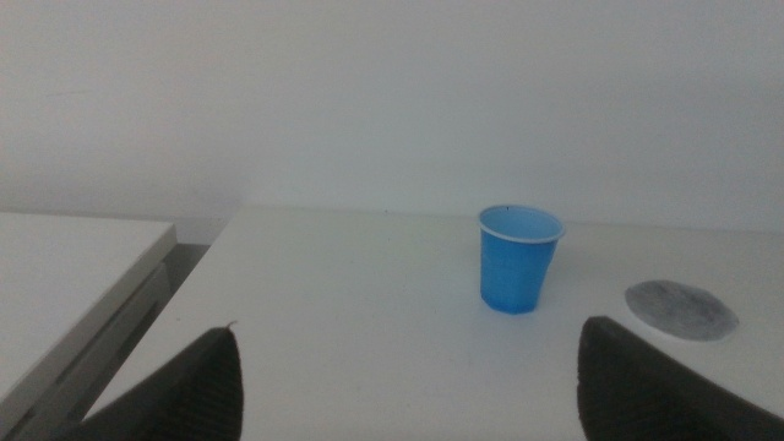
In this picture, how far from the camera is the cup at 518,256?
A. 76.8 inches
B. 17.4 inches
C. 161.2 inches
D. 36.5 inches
B

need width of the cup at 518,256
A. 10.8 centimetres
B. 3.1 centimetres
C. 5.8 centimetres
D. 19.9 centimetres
C

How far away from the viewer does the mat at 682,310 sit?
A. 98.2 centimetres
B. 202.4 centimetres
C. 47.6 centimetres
C

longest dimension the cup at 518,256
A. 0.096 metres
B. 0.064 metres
A

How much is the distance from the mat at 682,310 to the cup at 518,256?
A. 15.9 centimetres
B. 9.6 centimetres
A

